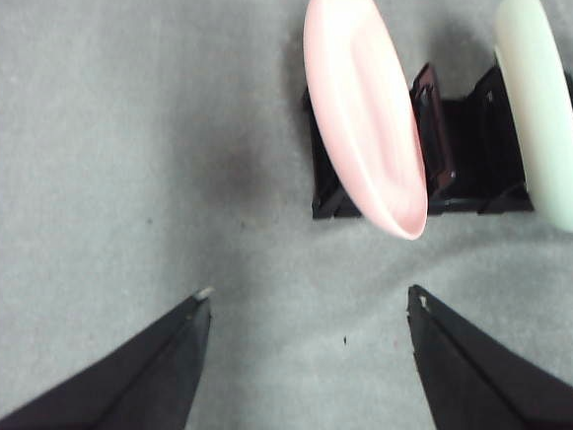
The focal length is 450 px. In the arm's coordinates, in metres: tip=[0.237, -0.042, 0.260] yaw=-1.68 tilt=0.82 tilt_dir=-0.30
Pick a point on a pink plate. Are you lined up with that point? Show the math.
Pink plate: pixel (356, 82)
Spot straight below the gripper: (247, 369)
Error right in the picture: about 0.067 m
Error up in the picture: about 0.206 m
Picture right, in the arm's axes = (cos(yaw), sin(yaw)) = (cos(-1.68), sin(-1.68)) = (-0.109, -0.994)
Picture up, in the arm's axes = (-sin(yaw), cos(yaw)) = (0.994, -0.109)
Move = error right * picture right + error up * picture up = 0.067 * (-0.109, -0.994) + 0.206 * (0.994, -0.109) = (0.197, -0.089) m
Goal = tip + move = (0.237, -0.042) + (0.197, -0.089) = (0.434, -0.131) m
Length of the move = sqrt(0.197^2 + (-0.089)^2) = 0.216 m
Lined up (within 0.02 m)? 0.216 >= 0.02, so no
